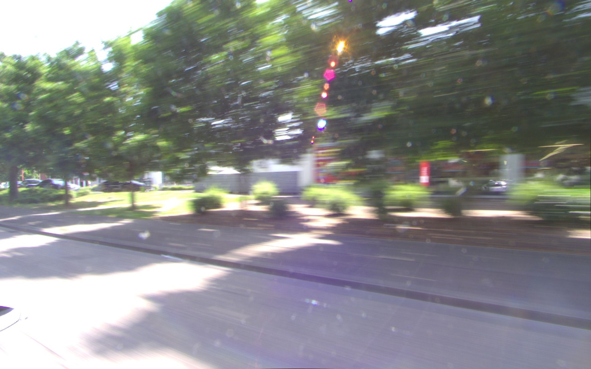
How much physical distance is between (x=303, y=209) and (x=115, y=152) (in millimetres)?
9304

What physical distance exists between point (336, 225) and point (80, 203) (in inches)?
742

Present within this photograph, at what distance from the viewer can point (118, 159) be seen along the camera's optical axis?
1410 centimetres

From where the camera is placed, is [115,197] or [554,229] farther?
[115,197]

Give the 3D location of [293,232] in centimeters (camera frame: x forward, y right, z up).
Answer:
(882, -7, -117)

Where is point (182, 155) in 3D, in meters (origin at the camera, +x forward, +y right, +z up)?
(13.34, -4.98, 1.47)

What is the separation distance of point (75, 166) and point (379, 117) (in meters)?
15.5

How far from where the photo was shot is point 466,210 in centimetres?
790

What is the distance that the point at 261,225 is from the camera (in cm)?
1003

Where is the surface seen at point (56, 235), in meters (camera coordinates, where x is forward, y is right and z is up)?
(10.06, -7.98, -1.45)

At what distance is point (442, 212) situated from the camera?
9.22 meters

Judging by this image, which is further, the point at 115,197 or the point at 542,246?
the point at 115,197

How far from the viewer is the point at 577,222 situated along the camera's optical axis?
7776 mm

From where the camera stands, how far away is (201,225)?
10.6 meters

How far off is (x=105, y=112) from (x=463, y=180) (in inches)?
576

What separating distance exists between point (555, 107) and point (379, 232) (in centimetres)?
444

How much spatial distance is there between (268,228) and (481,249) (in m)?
5.75

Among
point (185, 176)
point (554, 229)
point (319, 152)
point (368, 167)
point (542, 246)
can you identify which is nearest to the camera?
point (542, 246)

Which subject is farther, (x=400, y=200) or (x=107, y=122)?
(x=107, y=122)

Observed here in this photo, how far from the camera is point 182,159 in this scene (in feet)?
44.0

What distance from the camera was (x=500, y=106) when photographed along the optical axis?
20.2ft

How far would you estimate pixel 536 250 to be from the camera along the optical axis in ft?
19.8

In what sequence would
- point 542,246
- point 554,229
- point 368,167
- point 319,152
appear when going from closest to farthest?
point 542,246 → point 554,229 → point 368,167 → point 319,152
